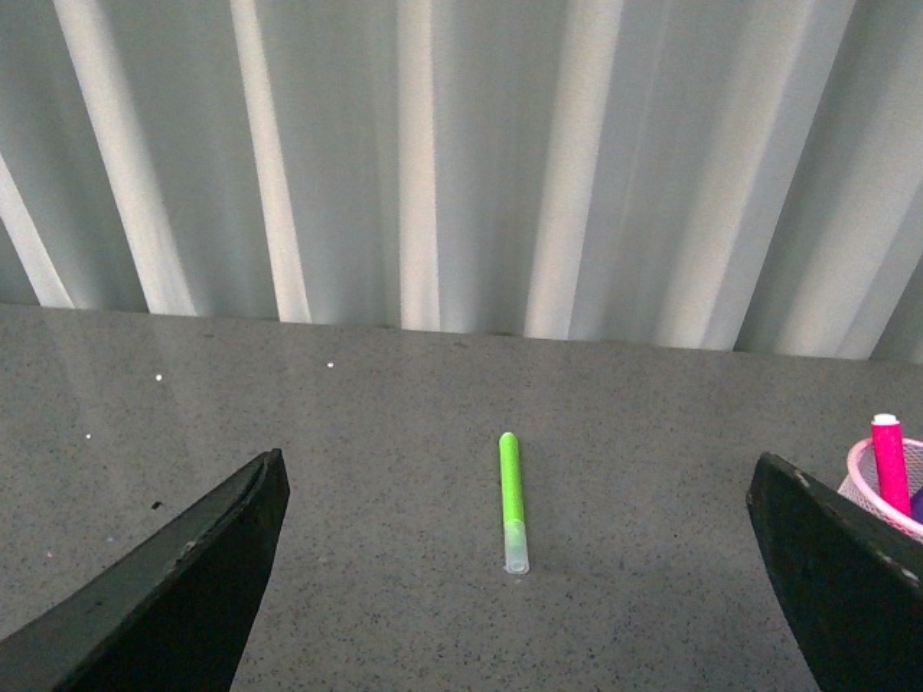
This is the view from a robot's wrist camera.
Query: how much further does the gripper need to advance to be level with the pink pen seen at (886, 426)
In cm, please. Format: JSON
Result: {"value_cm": 21.8}
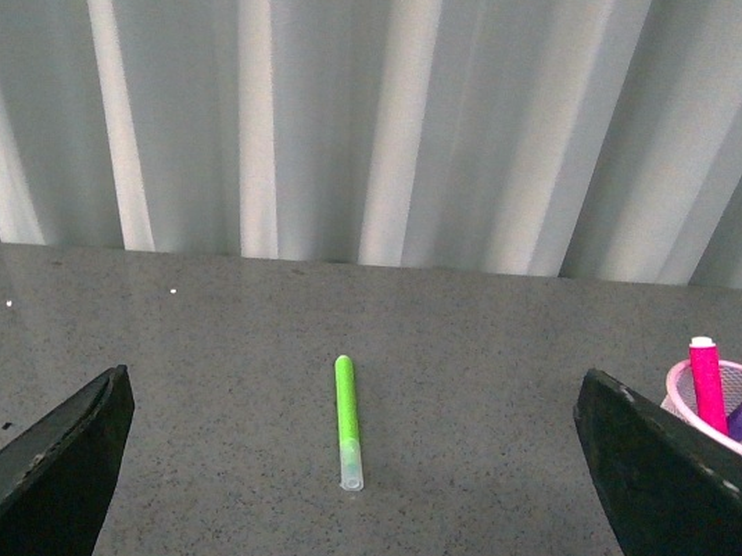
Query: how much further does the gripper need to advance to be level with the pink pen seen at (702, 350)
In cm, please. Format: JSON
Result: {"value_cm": 21.3}
